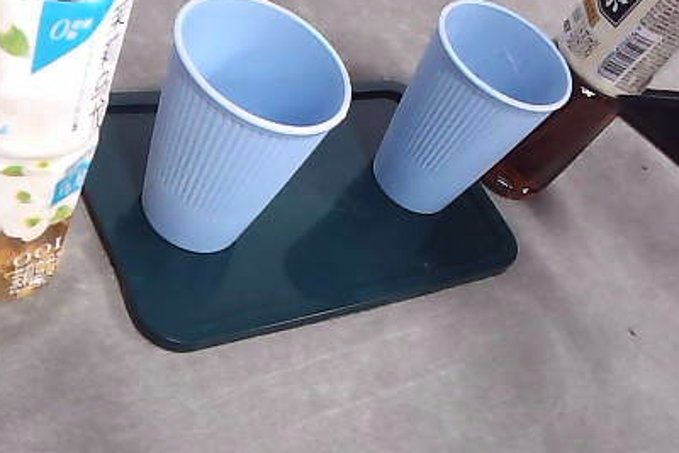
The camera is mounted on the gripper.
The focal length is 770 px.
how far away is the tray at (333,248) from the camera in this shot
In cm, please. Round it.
44
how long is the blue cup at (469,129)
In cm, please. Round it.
12
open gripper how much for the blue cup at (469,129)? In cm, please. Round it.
7
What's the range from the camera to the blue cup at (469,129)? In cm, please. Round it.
42
